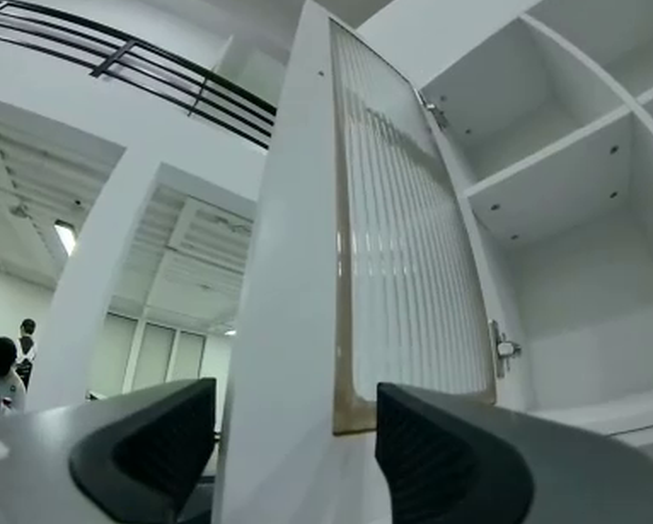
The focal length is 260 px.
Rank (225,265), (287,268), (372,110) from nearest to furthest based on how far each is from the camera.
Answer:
(287,268) < (372,110) < (225,265)

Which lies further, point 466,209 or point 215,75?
point 215,75

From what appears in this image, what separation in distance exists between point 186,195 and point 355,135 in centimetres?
167.0

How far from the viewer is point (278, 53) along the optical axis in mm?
2684

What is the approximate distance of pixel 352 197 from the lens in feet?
0.561

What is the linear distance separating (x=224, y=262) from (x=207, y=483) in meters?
2.375

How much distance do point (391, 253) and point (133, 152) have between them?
1.493m

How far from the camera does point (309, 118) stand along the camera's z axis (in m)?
0.152

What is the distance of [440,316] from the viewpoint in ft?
0.643

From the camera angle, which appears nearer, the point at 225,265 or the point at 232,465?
the point at 232,465

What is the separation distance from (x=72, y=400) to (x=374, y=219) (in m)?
1.269

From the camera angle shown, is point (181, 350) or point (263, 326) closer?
point (263, 326)

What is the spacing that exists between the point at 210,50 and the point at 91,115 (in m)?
2.114

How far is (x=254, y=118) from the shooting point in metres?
2.052

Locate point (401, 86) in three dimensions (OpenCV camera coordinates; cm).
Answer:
(14.0, -30.7, 39.8)

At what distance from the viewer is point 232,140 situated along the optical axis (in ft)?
4.985

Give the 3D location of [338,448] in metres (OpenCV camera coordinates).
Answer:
(0.007, 0.082, 0.100)

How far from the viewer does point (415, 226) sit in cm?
22.0

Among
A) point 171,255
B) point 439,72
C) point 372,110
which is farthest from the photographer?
point 171,255

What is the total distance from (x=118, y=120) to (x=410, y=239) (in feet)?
5.420

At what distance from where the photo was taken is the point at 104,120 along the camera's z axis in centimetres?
97.9

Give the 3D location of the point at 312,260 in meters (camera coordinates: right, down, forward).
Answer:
(-0.006, -0.001, 0.116)

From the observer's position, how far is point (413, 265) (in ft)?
0.637
